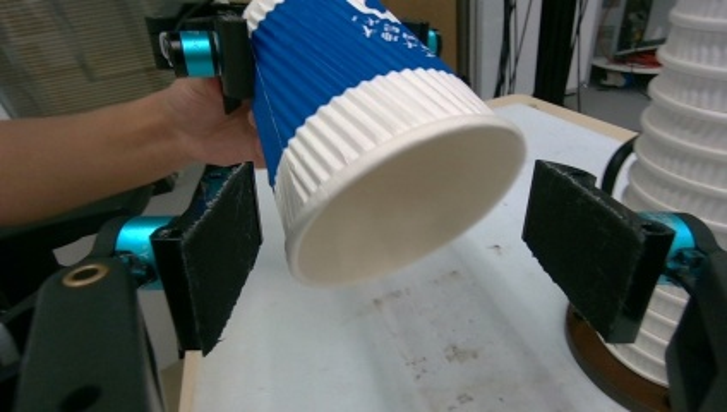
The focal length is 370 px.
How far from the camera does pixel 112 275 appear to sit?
0.212ft

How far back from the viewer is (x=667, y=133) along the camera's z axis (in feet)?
0.505

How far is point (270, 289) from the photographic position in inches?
12.94

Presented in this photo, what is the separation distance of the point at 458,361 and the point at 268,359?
0.133 m

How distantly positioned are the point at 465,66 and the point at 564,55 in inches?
30.64

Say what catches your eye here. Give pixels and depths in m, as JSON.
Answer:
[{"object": "dark round holder", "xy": [600, 361], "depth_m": 0.216}]

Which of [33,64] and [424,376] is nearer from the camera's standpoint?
[424,376]

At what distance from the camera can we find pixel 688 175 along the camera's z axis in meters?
0.149

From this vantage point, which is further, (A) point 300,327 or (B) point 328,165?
(A) point 300,327

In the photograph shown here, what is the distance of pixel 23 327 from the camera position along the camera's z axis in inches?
2.57

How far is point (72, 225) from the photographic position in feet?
1.241

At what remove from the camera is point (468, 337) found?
0.841 feet

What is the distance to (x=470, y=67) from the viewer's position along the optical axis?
2.058 m

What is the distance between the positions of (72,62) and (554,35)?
7.727ft

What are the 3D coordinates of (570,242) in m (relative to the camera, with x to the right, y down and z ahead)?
(0.050, 0.009, 0.091)

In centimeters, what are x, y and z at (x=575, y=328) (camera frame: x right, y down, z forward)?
(13.5, 7.9, 23.6)

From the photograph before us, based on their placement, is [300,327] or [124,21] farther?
[124,21]

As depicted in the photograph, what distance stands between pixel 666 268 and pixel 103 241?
0.118 metres
